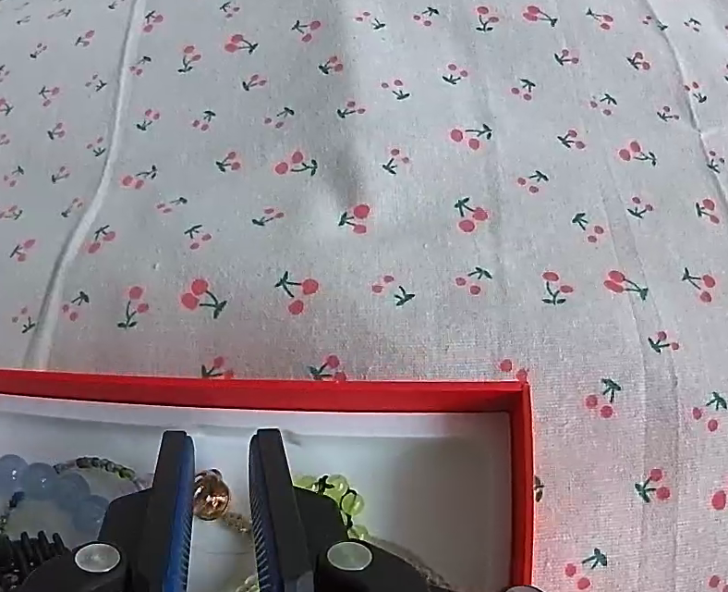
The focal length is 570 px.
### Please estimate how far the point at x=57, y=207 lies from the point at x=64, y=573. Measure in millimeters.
~233mm

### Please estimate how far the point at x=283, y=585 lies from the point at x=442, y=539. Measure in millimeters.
~67mm

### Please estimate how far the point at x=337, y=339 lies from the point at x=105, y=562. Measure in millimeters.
~123mm

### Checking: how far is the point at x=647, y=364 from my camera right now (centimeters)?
~17.7cm

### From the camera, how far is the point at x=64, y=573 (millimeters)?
~65mm

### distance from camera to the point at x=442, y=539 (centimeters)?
~12.5cm

